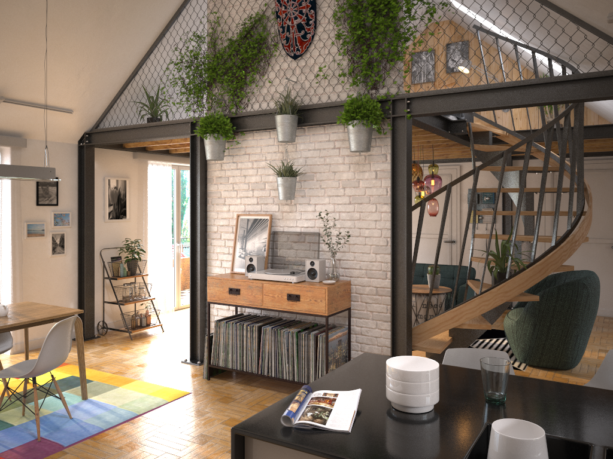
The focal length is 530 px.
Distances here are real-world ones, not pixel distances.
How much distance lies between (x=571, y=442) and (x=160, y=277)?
663 cm

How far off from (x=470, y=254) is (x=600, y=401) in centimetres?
346

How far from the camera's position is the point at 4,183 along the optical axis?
18.6 ft

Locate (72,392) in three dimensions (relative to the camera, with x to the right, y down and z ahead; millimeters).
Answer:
(-2004, 1588, 4536)

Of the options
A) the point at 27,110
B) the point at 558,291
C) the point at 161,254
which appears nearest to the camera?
the point at 558,291

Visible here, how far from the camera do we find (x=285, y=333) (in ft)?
14.7

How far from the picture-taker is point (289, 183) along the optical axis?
15.5 ft

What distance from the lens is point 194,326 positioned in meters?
5.54

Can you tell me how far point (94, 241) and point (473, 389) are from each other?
5.51 meters

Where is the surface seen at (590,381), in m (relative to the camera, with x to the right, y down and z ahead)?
(1.51, 0.93, 2.82)

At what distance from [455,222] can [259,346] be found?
5226mm

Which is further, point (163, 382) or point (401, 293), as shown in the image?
point (163, 382)

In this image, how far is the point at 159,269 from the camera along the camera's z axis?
7537 millimetres

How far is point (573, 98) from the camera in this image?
12.1ft

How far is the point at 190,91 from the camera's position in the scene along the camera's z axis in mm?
5474

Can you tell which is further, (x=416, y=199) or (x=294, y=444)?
(x=416, y=199)

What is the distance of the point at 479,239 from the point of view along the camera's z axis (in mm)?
8714

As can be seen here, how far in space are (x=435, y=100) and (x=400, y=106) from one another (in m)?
0.30

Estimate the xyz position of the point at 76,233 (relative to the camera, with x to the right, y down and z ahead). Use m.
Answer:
(-2.80, 0.32, 6.45)

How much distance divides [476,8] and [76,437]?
5.86 m

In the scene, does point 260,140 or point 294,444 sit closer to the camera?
point 294,444

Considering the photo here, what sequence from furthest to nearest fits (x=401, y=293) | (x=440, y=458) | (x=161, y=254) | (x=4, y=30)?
(x=161, y=254)
(x=4, y=30)
(x=401, y=293)
(x=440, y=458)

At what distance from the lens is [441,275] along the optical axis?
297 inches
